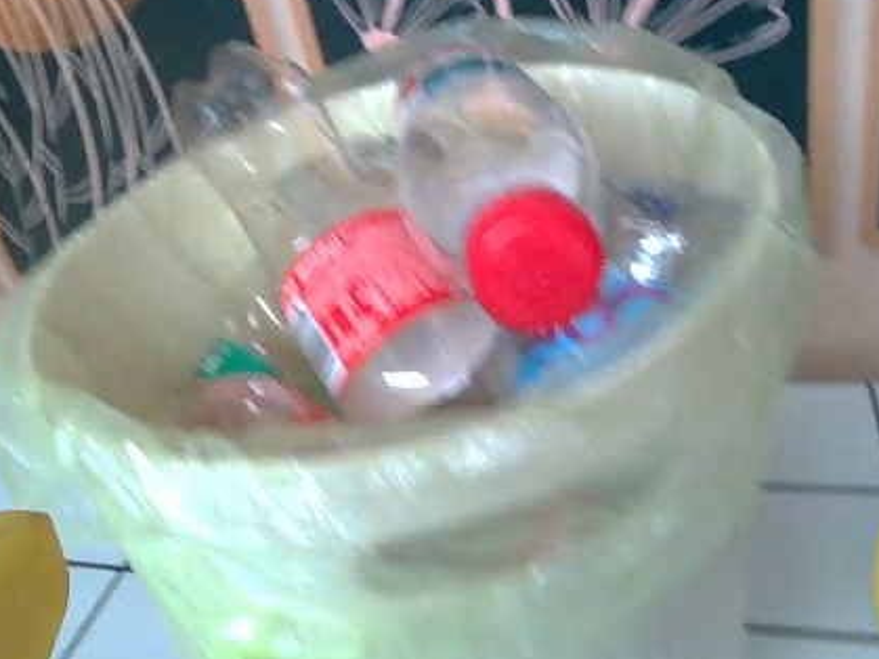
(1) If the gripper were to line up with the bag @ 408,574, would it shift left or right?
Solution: left
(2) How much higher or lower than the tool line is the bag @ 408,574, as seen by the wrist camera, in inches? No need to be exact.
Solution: 3 down
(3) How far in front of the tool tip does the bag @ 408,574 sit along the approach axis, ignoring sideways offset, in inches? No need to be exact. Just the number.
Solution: 3
